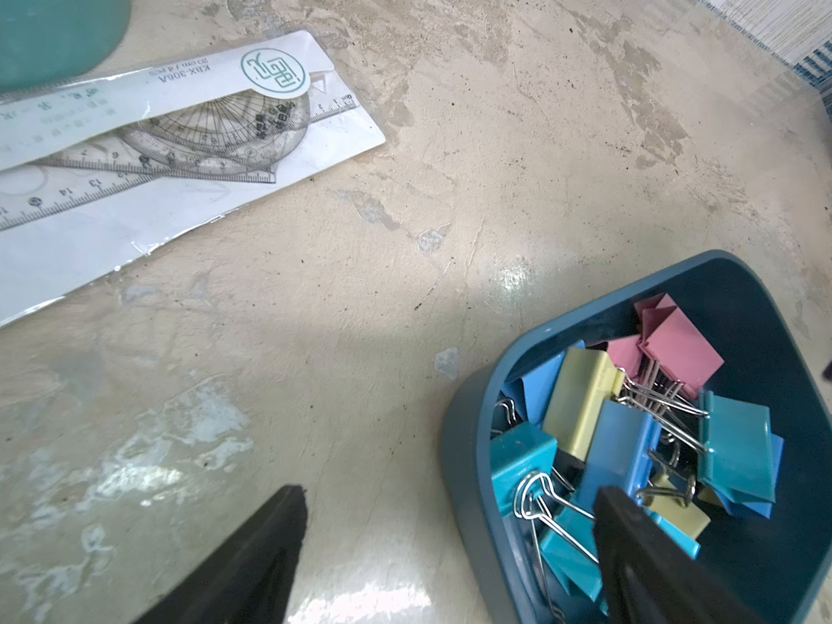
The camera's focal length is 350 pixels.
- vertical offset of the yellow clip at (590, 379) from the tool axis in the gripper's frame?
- The up/down move of the end effector in its own frame that lines it up with the yellow clip at (590, 379) is 0.8 inches down.
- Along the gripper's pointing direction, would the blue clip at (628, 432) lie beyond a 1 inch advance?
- yes
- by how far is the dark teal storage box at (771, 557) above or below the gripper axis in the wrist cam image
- Around 4.3 inches down, I think.
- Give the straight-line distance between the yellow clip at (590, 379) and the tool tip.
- Around 4.0 inches, I'd say.
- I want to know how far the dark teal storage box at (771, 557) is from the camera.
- The dark teal storage box at (771, 557) sits about 7.4 inches away.
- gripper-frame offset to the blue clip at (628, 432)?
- The TCP reaches the blue clip at (628, 432) after a tool-frame translation of 3.1 inches right, 1.4 inches down and 2.3 inches forward.
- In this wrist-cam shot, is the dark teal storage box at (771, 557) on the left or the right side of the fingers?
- Right, judging by the image.
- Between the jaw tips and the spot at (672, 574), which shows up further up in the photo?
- In the photo, the jaw tips appear further up.
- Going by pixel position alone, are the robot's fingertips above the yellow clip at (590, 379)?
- No.
